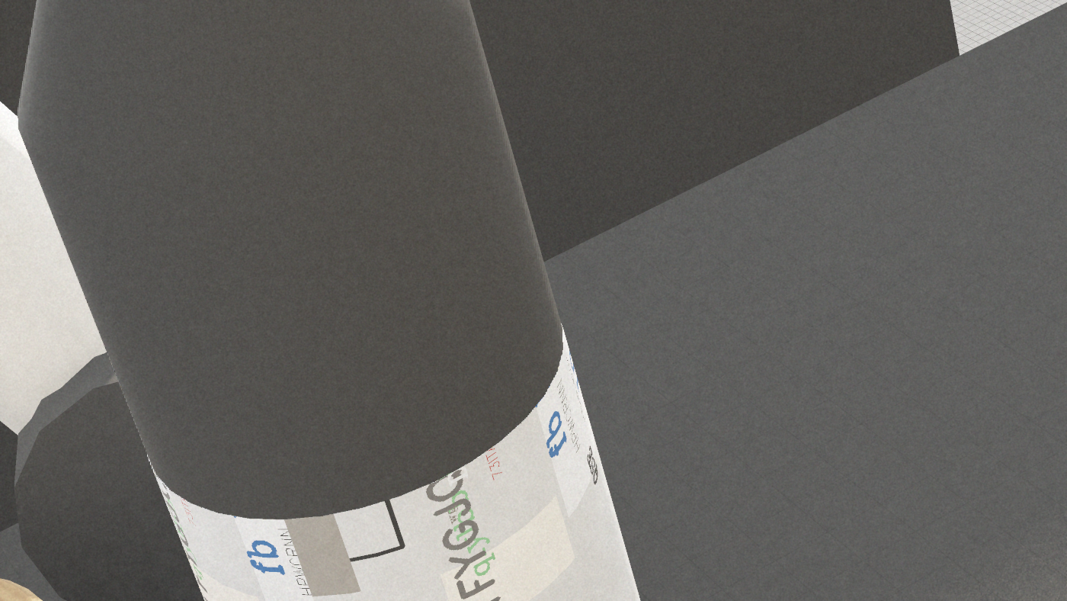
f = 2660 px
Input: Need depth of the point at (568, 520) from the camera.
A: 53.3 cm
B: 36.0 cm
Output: A
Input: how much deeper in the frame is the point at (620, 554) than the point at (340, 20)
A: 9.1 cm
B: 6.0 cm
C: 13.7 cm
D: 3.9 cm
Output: A
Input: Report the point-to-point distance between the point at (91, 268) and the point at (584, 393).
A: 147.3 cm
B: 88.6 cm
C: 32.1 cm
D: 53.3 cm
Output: C
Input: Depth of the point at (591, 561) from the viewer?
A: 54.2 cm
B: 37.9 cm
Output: A
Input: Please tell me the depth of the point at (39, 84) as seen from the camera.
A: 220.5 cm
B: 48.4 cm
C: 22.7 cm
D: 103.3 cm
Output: B
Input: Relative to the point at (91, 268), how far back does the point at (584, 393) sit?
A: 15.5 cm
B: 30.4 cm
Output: B
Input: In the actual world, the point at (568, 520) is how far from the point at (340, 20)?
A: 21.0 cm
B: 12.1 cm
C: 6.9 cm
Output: B
